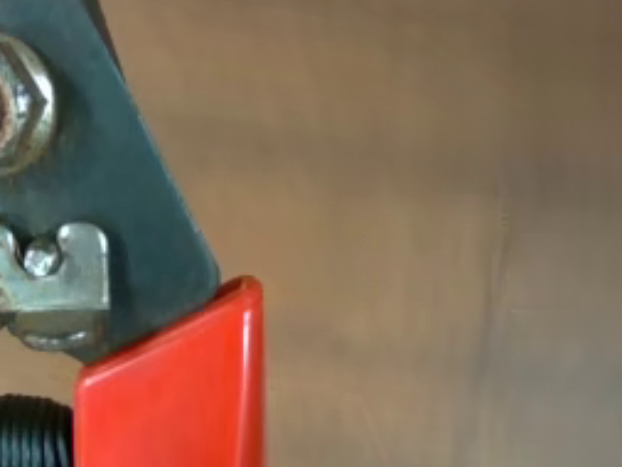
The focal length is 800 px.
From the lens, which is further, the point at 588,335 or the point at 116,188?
the point at 588,335

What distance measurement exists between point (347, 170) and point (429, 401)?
0.077 metres

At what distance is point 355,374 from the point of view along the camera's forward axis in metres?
0.252

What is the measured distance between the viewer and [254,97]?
0.250 m

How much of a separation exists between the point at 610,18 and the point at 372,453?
15.5 cm

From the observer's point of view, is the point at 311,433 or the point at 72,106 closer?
the point at 72,106

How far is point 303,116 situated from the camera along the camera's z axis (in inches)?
9.92

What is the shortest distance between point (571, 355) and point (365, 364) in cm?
6.5

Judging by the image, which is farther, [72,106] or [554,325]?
[554,325]

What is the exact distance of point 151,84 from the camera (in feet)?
0.804

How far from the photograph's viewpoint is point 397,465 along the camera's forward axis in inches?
9.96

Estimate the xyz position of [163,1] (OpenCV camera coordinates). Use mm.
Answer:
(-46, -72, 246)

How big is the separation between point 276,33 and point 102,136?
0.183 metres

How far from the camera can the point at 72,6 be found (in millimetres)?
73

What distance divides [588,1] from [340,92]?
83 mm

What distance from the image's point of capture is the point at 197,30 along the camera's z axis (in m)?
0.248

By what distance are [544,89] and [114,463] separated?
0.220 metres

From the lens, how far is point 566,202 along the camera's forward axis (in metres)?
0.264

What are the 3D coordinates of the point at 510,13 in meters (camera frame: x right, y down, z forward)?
(0.060, -0.068, 0.263)

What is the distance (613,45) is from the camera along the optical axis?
268mm

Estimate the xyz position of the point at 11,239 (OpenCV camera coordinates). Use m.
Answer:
(-0.029, 0.001, 0.075)
